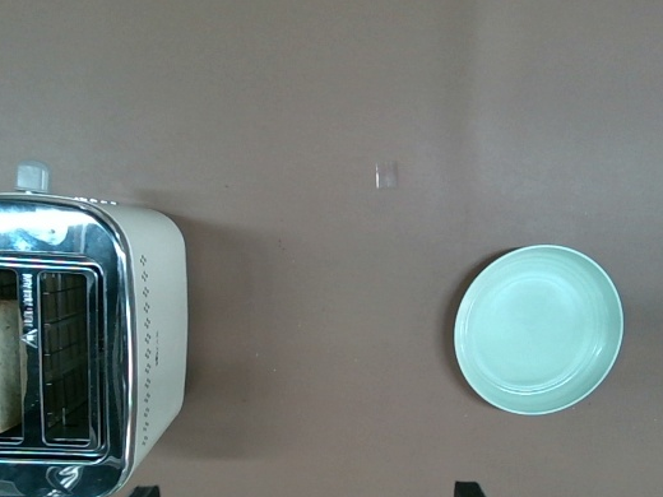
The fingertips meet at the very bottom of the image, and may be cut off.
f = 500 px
what correction lines the end effector up with the toaster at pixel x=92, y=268? horizontal and vertical
(1) right: 0.18 m / up: 0.07 m (2) right: 0.18 m / down: 0.07 m (3) left: 0.18 m / up: 0.07 m (4) left: 0.18 m / down: 0.07 m
Answer:
(3) left: 0.18 m / up: 0.07 m
How deep is the toaster relative to the fingertips, in the gripper's pointing direction?
(1) 0.15 m (2) 0.21 m
Answer:
(2) 0.21 m
